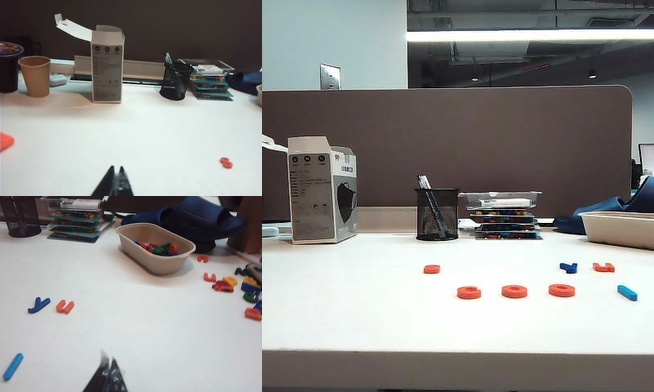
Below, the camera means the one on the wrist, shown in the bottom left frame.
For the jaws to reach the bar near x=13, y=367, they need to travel 0.12 m left, 0.11 m down and 0.08 m forward.
